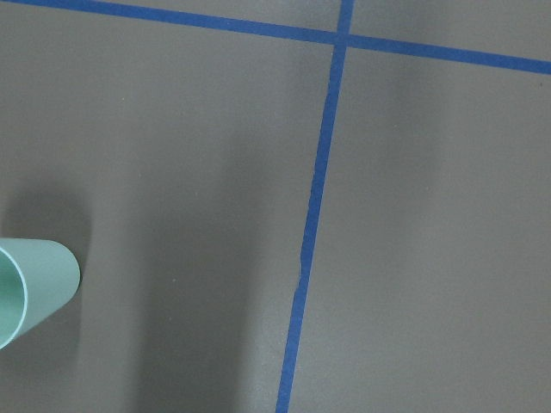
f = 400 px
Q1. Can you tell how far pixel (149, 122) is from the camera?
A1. approximately 32.8 centimeters

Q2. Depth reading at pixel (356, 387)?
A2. approximately 32.4 centimeters

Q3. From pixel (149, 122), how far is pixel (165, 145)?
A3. approximately 2.4 centimeters

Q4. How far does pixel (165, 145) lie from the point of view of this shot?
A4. approximately 32.7 centimeters

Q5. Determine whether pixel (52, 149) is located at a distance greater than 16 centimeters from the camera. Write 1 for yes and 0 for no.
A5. 1

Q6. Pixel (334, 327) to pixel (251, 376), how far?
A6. approximately 7.9 centimeters

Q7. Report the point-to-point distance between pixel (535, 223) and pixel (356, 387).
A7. approximately 19.5 centimeters

